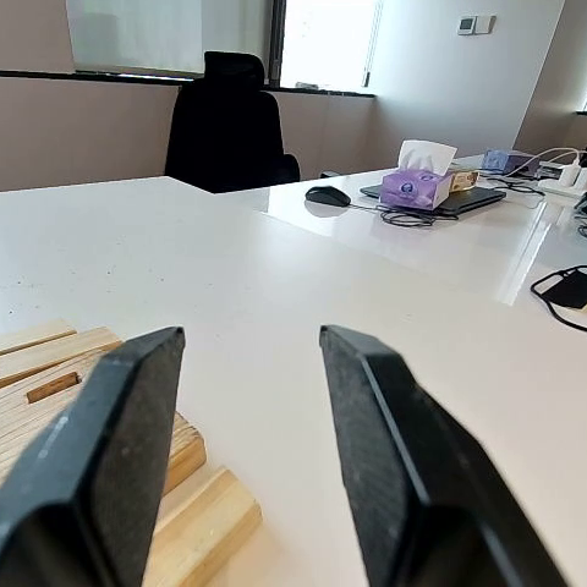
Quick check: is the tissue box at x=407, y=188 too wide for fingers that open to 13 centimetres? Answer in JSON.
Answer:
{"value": false}
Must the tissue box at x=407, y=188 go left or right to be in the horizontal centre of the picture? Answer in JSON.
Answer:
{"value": "left"}
